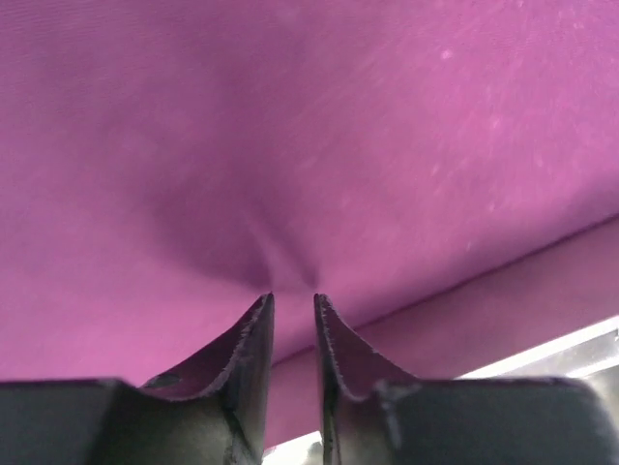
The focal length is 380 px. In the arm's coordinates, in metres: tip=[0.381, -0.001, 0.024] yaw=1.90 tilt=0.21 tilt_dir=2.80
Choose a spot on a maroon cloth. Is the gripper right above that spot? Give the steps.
Maroon cloth: pixel (205, 155)
Spot straight below the gripper: (293, 289)
Offset right in the picture ≈ -0.025 m
Offset up in the picture ≈ 0.060 m
Picture right, in the arm's axes = (cos(yaw), sin(yaw)) = (cos(1.90), sin(1.90)) = (-0.323, 0.946)
Picture up, in the arm's axes = (-sin(yaw), cos(yaw)) = (-0.946, -0.323)
Move = offset right * picture right + offset up * picture up = -0.025 * (-0.323, 0.946) + 0.060 * (-0.946, -0.323) = (-0.049, -0.043) m
Goal = tip + move = (0.381, -0.001) + (-0.049, -0.043) = (0.332, -0.044) m
Length of the move = sqrt((-0.049)^2 + (-0.043)^2) = 0.065 m
Lined up (within 0.02 m)? 0.065 >= 0.02, so no
